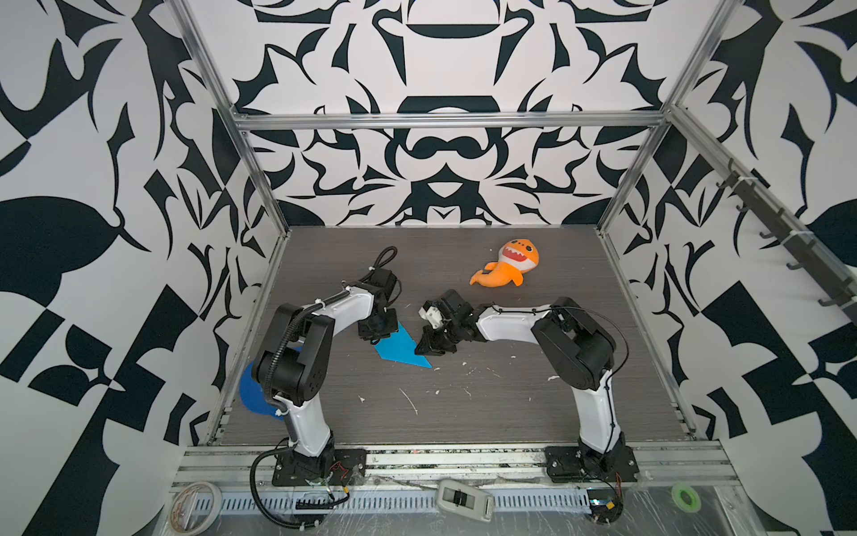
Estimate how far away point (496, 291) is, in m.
1.070
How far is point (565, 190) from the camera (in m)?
1.174
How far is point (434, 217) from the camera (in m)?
1.258
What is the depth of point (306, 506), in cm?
73.1
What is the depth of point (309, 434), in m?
0.594
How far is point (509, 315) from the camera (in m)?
0.653
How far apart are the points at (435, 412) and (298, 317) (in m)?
0.466
